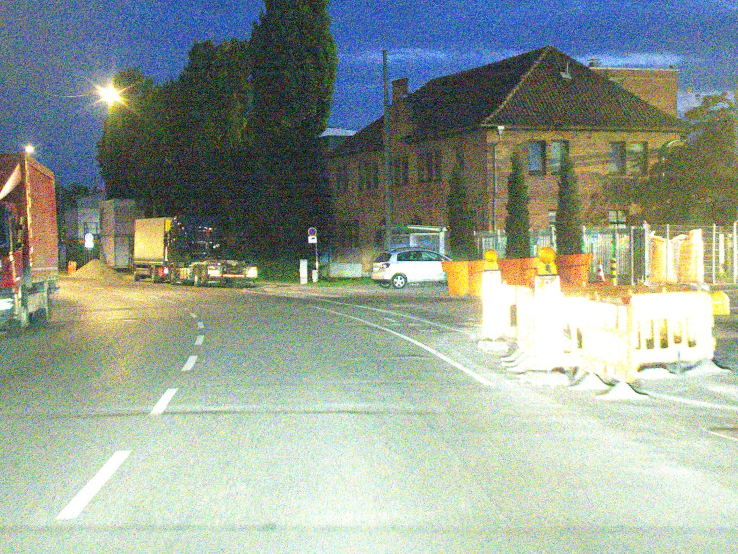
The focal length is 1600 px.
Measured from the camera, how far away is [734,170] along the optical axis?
65156 millimetres

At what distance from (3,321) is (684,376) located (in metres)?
16.2

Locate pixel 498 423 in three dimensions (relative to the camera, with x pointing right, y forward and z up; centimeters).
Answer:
(119, 1477, -134)

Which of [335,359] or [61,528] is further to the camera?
[335,359]

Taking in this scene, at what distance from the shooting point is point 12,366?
74.7 ft

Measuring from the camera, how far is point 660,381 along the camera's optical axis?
19292 mm

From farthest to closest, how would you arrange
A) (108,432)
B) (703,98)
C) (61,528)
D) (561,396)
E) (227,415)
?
(703,98), (561,396), (227,415), (108,432), (61,528)

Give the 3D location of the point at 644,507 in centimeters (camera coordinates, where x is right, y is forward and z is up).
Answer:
(166, 970, -139)

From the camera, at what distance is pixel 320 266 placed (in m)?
77.5

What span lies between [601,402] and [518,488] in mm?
6548

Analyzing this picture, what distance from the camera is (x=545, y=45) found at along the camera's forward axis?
252ft

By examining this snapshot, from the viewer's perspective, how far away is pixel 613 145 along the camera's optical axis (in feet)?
235

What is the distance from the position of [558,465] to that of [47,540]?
172 inches

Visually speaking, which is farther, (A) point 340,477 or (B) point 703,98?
(B) point 703,98

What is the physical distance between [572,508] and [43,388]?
10.5 meters

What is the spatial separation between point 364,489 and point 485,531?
1578mm

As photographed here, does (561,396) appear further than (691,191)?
No

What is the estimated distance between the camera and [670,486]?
10.7 m

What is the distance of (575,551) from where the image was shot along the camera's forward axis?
327 inches

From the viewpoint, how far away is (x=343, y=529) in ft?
29.0

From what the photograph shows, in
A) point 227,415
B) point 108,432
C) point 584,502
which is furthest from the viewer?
point 227,415

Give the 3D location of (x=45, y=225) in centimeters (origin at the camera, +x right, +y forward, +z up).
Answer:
(-647, 3203, 103)

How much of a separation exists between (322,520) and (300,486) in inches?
53.1
